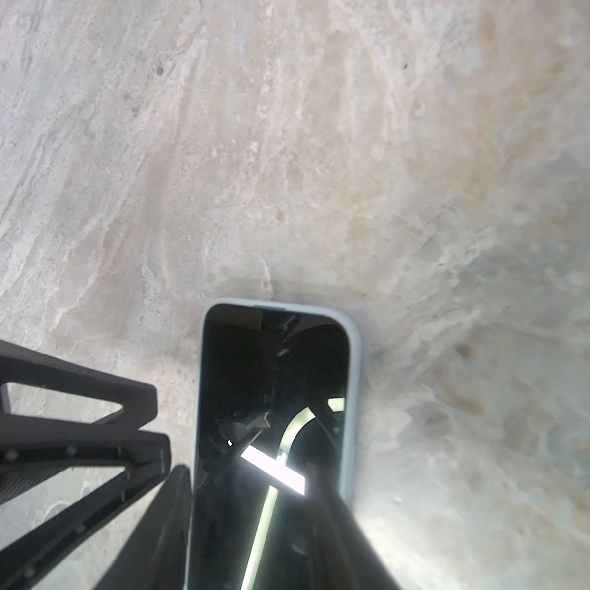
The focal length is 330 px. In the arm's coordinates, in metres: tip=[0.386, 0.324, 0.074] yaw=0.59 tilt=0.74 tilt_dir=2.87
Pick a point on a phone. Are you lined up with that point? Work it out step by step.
Phone: at (279, 365)
Spot straight below the gripper: (304, 432)
Offset right in the image ≈ -0.009 m
Offset up in the image ≈ 0.026 m
Image right, in the arm's axes = (cos(yaw), sin(yaw)) = (cos(0.59), sin(0.59)) = (0.831, 0.556)
Image up, in the arm's axes = (-sin(yaw), cos(yaw)) = (-0.556, 0.831)
Move = offset right * image right + offset up * image up = -0.009 * (0.831, 0.556) + 0.026 * (-0.556, 0.831) = (-0.022, 0.017) m
Goal = tip + move = (0.386, 0.324) + (-0.022, 0.017) = (0.364, 0.341) m
Length of the move = sqrt((-0.022)^2 + 0.017^2) = 0.028 m
Lined up (within 0.02 m)? 0.028 >= 0.02, so no
